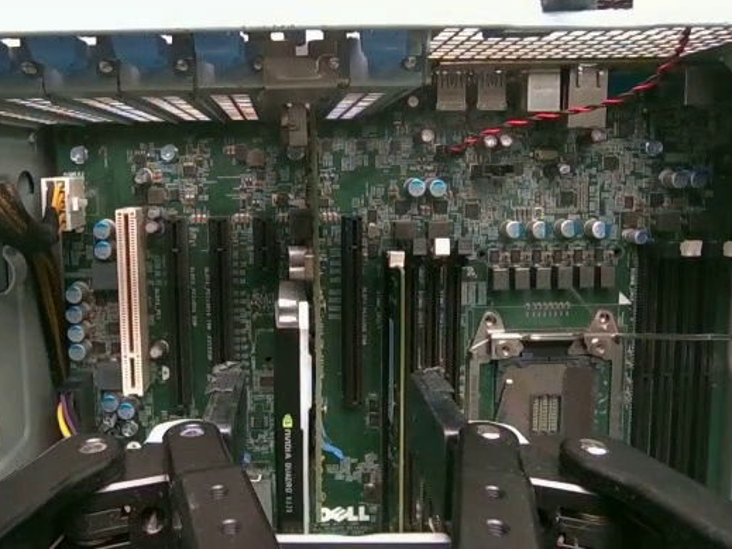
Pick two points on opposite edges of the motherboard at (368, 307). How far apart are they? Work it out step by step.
Actual size ~ 31.5 cm
Opposite edges: (68, 332), (723, 279)
Size in the image = sqrt((723 - 68)**2 + (332 - 279)**2) = 657 px
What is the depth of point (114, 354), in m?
0.265
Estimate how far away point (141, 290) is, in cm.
25.5
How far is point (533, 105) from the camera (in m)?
0.232
